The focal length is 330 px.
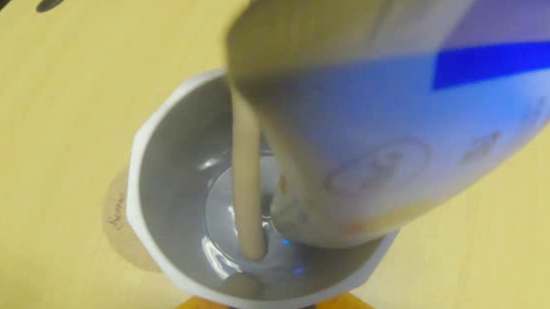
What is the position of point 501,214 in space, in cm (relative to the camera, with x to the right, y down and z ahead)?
(18.3, 5.7, 20.6)

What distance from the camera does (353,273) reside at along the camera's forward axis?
0.261ft

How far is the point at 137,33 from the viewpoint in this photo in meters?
0.28

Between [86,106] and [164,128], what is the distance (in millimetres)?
210

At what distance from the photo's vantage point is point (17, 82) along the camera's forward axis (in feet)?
0.85

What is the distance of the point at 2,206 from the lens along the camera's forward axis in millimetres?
202

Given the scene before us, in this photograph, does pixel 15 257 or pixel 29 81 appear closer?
pixel 15 257

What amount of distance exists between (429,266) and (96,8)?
455 mm

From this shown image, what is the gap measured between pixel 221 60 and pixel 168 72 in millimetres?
48

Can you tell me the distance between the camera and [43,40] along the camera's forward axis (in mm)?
288

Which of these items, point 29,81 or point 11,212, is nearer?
point 11,212

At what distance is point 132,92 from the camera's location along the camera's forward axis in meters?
0.25

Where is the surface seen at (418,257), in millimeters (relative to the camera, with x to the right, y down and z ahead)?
(100, 83, 197)

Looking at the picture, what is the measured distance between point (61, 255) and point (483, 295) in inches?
12.57

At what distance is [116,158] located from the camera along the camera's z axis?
226mm

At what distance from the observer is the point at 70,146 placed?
22.9cm

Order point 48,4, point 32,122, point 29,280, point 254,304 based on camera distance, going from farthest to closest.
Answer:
point 48,4
point 32,122
point 29,280
point 254,304
